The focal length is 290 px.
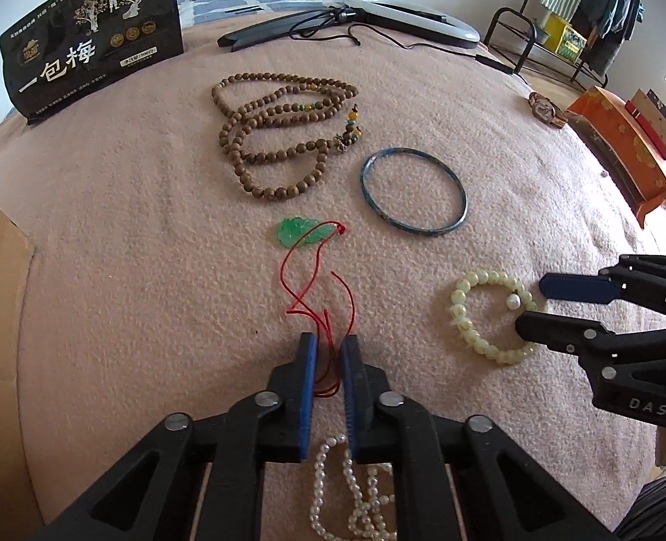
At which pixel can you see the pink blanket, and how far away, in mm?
(136, 253), 132 mm

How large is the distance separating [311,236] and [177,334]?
82mm

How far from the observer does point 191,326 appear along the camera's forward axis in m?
0.12

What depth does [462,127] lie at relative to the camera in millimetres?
212

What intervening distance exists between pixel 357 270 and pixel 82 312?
152 millimetres

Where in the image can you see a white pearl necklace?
[353, 499]

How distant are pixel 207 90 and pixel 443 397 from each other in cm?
28.2

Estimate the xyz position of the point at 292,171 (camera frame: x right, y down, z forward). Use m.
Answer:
(-0.024, -0.059, 0.166)

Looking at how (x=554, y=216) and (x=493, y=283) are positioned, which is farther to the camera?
(x=554, y=216)

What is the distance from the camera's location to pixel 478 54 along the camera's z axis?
0.32m

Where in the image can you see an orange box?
(622,155)

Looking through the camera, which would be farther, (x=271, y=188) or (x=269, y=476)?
(x=271, y=188)

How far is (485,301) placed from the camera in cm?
14.4

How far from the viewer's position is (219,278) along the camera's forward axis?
0.434ft

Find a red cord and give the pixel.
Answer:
(327,320)

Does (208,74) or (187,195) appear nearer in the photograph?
(187,195)

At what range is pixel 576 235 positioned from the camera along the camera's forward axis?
0.595 ft

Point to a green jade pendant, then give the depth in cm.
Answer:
(302, 232), 14.8 cm

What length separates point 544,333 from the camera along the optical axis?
0.12m

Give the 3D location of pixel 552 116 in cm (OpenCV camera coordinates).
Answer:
(28.1, -19.4, 25.2)

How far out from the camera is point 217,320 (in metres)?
0.12

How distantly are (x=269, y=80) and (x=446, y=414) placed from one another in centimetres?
27.5
